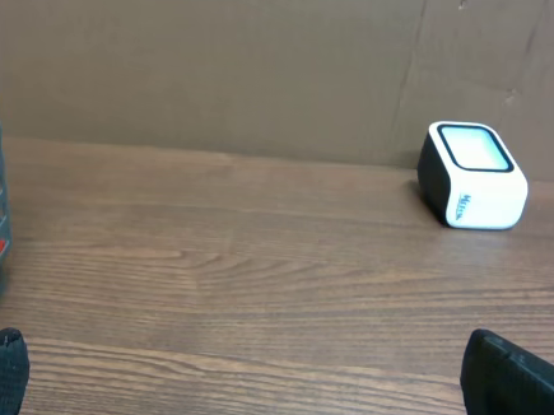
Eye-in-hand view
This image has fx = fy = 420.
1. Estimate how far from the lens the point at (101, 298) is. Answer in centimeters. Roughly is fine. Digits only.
33
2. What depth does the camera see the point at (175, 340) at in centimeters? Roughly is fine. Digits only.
31
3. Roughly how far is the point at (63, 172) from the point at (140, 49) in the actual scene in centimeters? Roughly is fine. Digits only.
21
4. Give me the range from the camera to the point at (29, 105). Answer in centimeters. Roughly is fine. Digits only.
61
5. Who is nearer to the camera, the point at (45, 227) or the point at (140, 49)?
point at (45, 227)
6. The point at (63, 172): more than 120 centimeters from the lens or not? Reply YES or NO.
NO.
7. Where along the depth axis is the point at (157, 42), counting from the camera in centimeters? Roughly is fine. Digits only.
57
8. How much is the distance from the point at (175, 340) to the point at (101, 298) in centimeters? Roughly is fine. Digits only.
8
